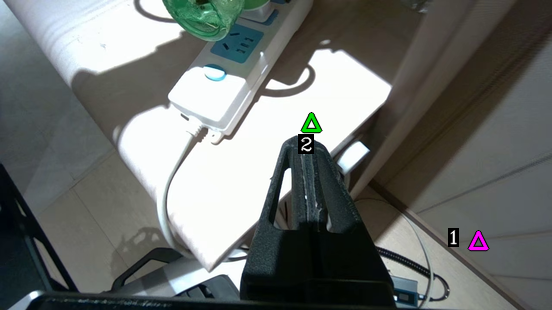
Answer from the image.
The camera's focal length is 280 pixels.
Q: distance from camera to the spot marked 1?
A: about 63.0 centimeters
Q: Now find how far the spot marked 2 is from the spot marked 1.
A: about 63.1 centimeters
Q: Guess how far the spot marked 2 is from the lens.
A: about 22.6 centimeters
